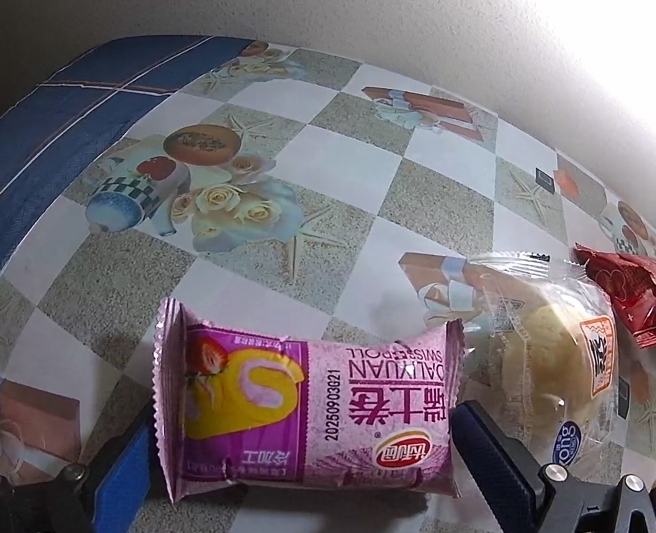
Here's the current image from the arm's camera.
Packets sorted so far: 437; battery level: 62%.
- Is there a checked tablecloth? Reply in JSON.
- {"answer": true}
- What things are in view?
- Pink Swiss roll packet, clear bread packet, red packet, checked tablecloth, blue fabric, gripper jaws
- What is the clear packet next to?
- The clear packet is next to the pink packet, on its right.
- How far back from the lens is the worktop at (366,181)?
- 18.5 cm
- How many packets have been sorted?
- 437 packets
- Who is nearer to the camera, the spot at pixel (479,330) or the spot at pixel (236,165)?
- The spot at pixel (479,330)
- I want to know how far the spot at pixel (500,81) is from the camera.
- 25.0 cm
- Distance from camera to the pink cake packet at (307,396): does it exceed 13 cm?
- No
